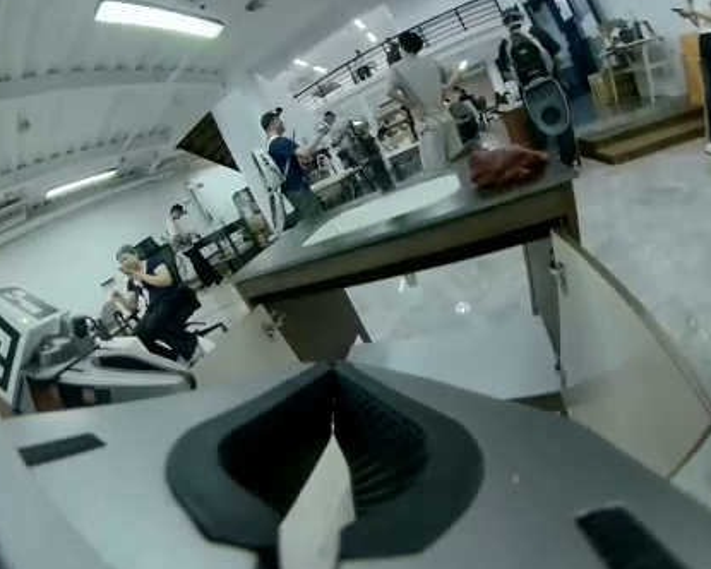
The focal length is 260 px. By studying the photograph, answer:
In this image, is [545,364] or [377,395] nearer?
[377,395]

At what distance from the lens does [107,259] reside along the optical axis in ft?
10.950

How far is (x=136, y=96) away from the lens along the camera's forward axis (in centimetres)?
206.0

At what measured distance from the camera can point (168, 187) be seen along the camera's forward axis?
13.432ft

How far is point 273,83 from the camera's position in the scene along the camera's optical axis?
303.2 cm

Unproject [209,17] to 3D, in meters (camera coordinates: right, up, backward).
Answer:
(-1.235, 2.234, -1.308)

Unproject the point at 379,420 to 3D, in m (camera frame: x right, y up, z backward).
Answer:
(0.008, -0.045, -0.082)

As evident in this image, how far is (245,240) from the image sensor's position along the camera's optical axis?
3.955 meters

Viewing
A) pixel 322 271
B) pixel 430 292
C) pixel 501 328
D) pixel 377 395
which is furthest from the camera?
pixel 430 292

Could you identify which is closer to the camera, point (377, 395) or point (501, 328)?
point (377, 395)

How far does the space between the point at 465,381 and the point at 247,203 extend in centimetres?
438.9

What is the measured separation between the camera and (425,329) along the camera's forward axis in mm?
1326

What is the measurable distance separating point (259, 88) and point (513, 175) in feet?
12.566

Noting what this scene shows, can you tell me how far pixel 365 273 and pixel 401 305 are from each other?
110.1 centimetres

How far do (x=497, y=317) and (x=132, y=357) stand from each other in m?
1.303

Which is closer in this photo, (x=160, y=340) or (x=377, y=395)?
(x=377, y=395)

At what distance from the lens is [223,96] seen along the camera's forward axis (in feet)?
9.579

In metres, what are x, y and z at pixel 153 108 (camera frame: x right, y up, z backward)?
(-2.860, 2.386, -2.513)

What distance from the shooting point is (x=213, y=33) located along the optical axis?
4.815ft

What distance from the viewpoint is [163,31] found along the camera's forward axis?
1.384 m

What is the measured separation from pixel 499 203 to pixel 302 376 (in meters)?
0.405

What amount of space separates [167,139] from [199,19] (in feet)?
9.646

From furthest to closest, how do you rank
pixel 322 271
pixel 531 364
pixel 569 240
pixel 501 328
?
pixel 501 328 → pixel 531 364 → pixel 322 271 → pixel 569 240
